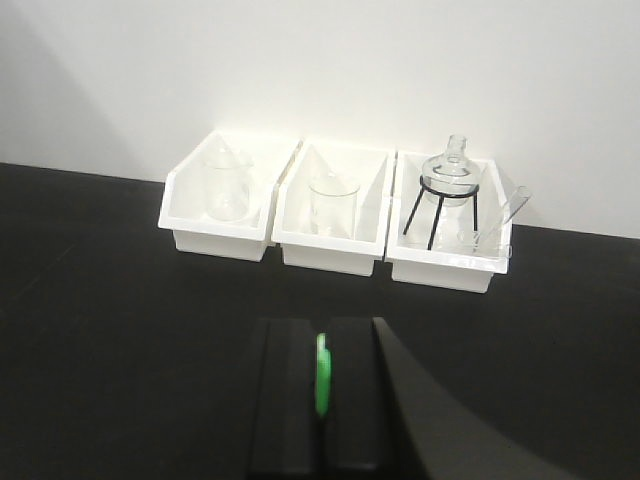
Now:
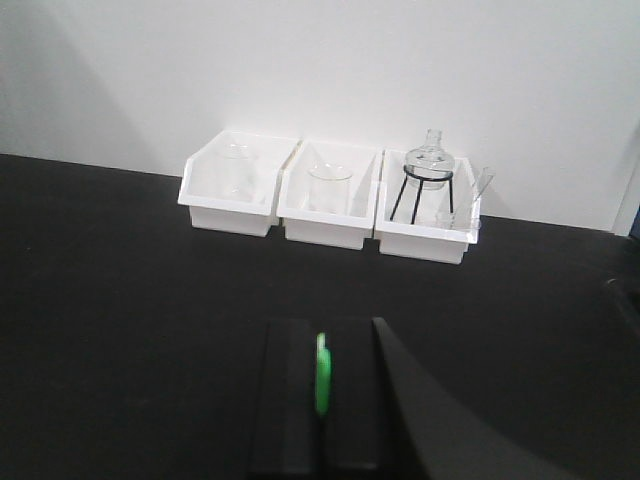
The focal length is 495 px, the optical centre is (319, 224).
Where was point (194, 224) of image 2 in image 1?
[178, 247]
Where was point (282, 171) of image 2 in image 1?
[278, 186]
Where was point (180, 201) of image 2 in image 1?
[161, 225]
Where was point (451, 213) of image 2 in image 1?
[475, 231]
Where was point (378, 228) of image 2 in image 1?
[389, 255]
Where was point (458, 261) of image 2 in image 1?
[483, 290]
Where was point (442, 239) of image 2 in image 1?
[464, 268]
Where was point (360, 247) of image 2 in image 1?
[369, 273]
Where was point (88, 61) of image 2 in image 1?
[56, 55]
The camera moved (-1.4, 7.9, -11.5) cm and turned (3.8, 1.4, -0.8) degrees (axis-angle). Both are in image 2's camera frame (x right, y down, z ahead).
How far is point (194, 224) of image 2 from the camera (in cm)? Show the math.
In image 1: (178, 247)
Lens distortion: small
Without the rotation = (178, 247) rotated by (-3.8, -1.4, 0.8) degrees = (164, 278)
Disparity in y = 278 - 224 = 54 px
Pixels from centre = 278 - 224 = 54 px
Depth = (focal length * move down - pixels from centre * move ahead) / disparity = (495 * 7.9 - 54 * (-11.5)) / 54 = (3910.5 - (-621)) / 54 = 4531.5 / 54 = 83.9 cm
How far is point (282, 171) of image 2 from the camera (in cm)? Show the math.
In image 1: (278, 186)
Lens distortion: small
Without the rotation = (278, 186) rotated by (-3.8, -1.4, 0.8) degrees = (266, 218)
Disparity in y = 218 - 171 = 47 px
Pixels from centre = 218 - 224 = -6 px
Depth = (focal length * move down - pixels from centre * move ahead) / disparity = (495 * 7.9 - (-6) * (-11.5)) / 47 = (3910.5 - 69) / 47 = 3841.5 / 47 = 81.7 cm
